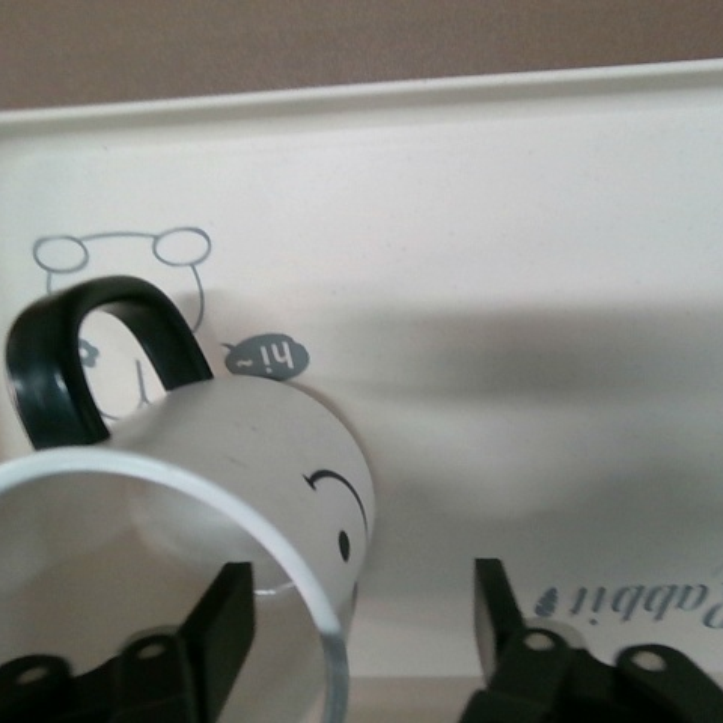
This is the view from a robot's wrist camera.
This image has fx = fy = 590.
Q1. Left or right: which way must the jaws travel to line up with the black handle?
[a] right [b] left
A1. b

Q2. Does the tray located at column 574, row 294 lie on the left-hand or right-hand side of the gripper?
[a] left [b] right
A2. b

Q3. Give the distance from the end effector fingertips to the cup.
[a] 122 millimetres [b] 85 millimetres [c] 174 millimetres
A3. b

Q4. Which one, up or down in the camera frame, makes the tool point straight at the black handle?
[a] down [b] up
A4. b

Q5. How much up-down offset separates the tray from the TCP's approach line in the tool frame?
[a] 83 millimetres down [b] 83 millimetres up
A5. b

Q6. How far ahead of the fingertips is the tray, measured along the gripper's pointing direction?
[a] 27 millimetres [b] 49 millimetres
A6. a

